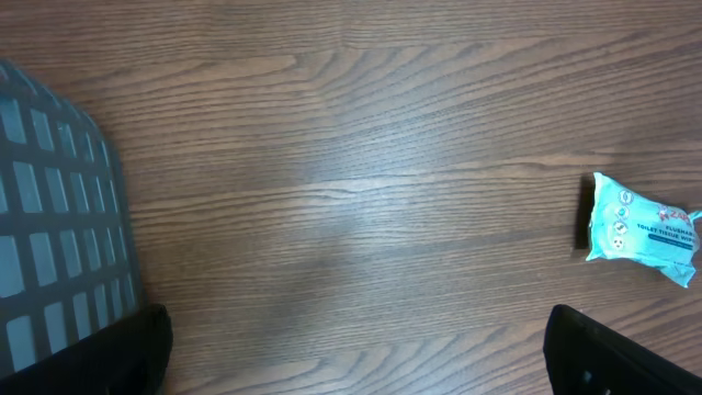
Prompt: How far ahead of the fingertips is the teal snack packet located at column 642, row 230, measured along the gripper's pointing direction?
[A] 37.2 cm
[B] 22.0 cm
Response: [B]

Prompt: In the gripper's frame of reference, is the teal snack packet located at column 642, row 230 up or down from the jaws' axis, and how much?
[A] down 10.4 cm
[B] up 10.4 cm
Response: [A]

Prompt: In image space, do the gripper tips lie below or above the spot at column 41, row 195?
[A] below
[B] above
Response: [A]

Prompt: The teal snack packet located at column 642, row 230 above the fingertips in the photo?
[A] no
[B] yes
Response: [B]

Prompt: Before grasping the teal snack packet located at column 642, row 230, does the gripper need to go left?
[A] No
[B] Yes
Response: [A]

